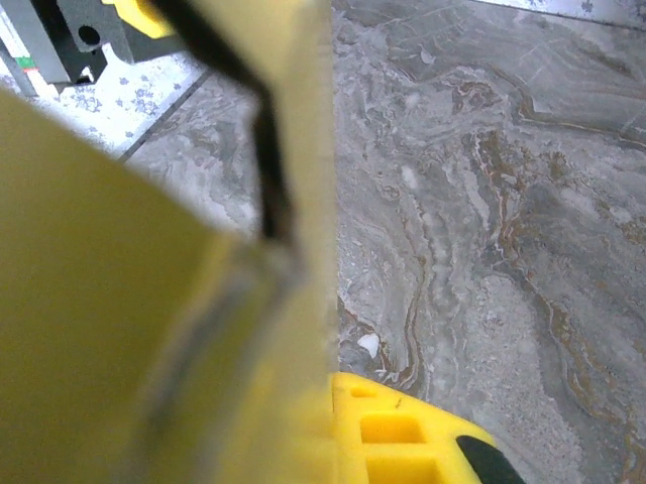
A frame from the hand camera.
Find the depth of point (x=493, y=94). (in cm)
42.5 cm
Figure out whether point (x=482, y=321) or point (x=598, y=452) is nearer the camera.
point (x=598, y=452)
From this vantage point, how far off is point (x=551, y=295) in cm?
31.5 cm
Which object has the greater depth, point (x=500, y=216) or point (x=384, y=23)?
point (x=384, y=23)
